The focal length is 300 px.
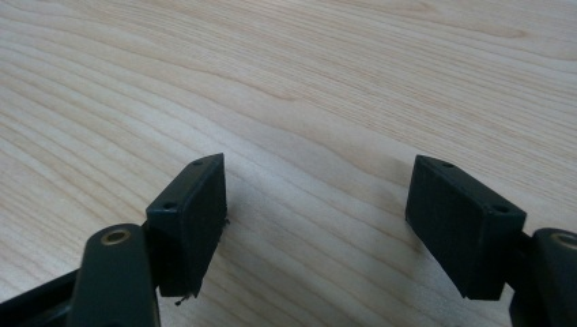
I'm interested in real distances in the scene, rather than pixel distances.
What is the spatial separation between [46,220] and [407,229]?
5.08 inches

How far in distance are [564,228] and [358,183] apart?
0.074 metres

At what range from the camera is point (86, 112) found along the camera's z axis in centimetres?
12.9

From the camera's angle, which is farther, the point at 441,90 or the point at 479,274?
the point at 441,90

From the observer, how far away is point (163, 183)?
11.2 centimetres

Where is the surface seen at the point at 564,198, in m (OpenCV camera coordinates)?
(0.104, 0.013, 0.110)

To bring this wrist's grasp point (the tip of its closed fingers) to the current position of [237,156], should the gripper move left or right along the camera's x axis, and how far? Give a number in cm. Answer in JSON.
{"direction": "left", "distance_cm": 2.9}

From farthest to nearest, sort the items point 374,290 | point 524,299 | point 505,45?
point 505,45 → point 374,290 → point 524,299

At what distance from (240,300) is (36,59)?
0.154m

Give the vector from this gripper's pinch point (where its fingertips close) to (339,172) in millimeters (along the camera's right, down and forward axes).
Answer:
(11, -5, 3)

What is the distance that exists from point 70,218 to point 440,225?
0.122m

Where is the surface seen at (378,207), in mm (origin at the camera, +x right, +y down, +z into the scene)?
(34, 16, 108)

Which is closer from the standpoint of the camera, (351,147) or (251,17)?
(351,147)

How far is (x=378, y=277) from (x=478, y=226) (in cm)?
4.2

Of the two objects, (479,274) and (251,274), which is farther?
(251,274)

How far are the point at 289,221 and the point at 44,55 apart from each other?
14.9cm

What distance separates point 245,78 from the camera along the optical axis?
5.45 inches

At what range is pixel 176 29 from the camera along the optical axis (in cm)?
15.5

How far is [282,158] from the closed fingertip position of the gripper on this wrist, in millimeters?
16

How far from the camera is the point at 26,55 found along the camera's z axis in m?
0.146

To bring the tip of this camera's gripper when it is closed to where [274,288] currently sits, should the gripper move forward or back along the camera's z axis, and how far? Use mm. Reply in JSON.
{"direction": "back", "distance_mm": 18}

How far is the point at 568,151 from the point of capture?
0.393 ft

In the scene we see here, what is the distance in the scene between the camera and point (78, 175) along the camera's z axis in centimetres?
11.4

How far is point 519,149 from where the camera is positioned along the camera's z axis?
0.395ft

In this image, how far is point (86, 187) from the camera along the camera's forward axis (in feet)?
0.366

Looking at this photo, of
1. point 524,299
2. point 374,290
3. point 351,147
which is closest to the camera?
point 524,299

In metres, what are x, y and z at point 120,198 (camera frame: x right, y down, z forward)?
(-0.062, 0.013, 0.109)
